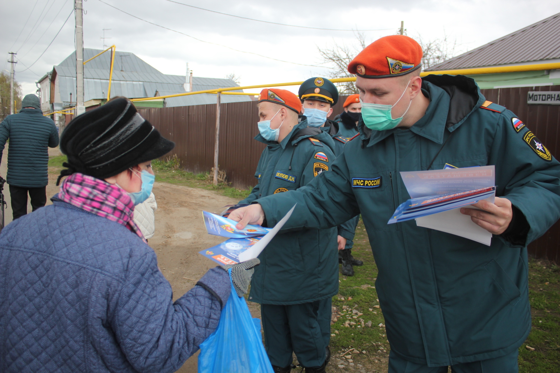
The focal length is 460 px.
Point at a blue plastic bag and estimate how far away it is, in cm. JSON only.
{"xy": [234, 341], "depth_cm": 123.3}
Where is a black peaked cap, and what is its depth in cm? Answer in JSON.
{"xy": [110, 140], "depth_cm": 108.9}
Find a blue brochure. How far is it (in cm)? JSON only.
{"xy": [438, 203], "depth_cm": 106.1}
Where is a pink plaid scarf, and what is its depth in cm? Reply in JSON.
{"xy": [99, 199], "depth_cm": 107.5}
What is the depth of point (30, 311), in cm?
101.7
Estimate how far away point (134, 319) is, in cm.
101.2
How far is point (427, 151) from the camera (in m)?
1.365
